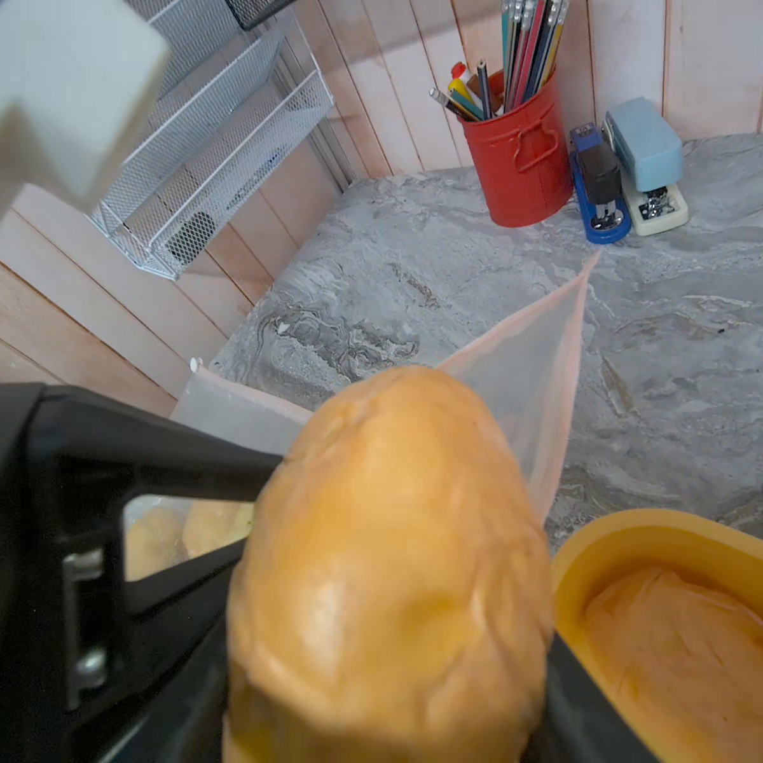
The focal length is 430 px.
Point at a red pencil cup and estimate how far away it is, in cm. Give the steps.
Pixel: (519, 147)
Edge pixels: (512, 111), (545, 218)
Span in the image = sqrt((545 - 512)^2 + (218 - 111)^2) = 112 px
Real span ≈ 10.6 cm
Depth = focal length * real span / span in the image = 430 * 10.6 / 112 = 40.7 cm
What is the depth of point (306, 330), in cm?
55.2
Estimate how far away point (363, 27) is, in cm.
56.2
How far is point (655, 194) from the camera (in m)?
0.37
